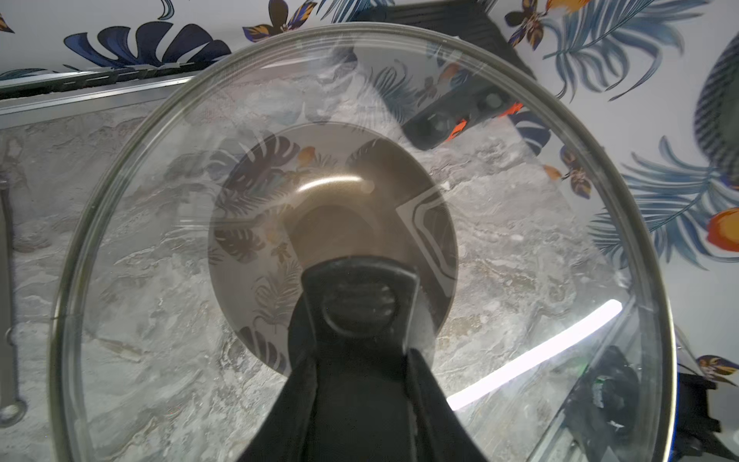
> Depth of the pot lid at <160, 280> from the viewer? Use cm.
approx. 26.3cm
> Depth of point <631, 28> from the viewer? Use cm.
approx. 48.3cm
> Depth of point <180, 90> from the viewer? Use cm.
approx. 14.4cm
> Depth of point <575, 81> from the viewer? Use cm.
approx. 57.5cm
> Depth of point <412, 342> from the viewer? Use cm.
approx. 8.7cm
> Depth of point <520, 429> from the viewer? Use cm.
approx. 39.5cm
